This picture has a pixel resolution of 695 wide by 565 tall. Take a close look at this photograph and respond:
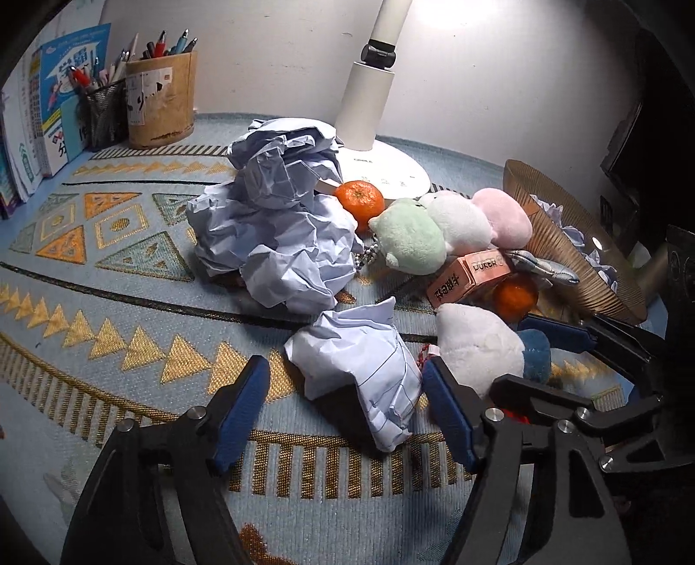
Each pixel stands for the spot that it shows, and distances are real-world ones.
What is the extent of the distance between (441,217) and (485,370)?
10.0cm

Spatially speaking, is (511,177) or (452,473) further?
(511,177)

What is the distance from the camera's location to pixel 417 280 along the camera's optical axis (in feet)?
0.615

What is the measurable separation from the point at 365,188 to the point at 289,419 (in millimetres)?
158

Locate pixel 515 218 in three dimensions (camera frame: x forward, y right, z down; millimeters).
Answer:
(150, 116, -49)

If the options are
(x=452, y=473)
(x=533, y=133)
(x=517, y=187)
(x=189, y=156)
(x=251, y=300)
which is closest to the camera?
(x=452, y=473)

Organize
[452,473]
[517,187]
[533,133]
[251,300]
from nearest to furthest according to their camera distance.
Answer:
[452,473] → [251,300] → [517,187] → [533,133]

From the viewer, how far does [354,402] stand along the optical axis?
12.4cm

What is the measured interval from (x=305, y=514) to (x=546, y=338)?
0.515 ft

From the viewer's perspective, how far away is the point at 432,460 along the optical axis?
0.111 m

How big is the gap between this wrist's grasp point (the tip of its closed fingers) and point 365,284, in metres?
0.060

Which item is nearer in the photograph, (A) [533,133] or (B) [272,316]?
(B) [272,316]

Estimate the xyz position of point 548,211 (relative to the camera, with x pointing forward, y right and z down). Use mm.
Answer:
(258, 262, -101)

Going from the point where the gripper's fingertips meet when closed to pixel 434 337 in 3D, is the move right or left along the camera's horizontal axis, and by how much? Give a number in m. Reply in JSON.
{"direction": "right", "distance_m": 0.057}

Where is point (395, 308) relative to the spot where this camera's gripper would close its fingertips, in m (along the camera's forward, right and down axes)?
(0.036, 0.032, -0.023)

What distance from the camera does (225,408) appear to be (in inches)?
3.04

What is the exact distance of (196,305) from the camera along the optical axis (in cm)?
13.5

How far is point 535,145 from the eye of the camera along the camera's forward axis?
30.7 centimetres

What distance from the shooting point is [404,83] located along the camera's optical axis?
0.266 m

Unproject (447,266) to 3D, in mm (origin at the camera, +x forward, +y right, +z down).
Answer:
(163, 66, -15)

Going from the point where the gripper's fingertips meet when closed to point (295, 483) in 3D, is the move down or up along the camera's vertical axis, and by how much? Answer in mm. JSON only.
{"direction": "down", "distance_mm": 49}

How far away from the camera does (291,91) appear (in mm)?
276

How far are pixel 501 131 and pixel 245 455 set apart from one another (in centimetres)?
47.1

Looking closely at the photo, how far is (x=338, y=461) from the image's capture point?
0.104 m

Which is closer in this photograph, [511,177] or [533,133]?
[511,177]

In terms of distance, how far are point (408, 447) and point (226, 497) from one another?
0.090 metres

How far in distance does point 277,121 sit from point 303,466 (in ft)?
0.517
